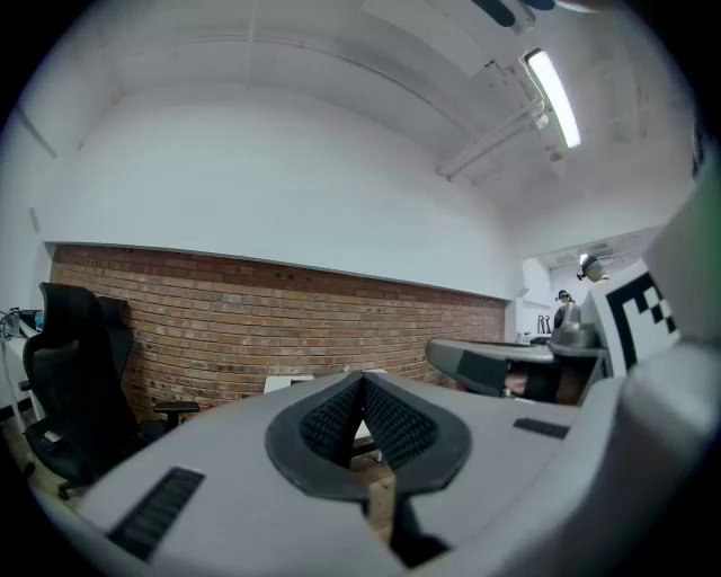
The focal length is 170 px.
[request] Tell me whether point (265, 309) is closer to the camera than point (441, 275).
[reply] yes
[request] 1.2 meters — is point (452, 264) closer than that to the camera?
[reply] no
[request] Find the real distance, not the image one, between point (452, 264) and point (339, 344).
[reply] approximately 1.27 meters
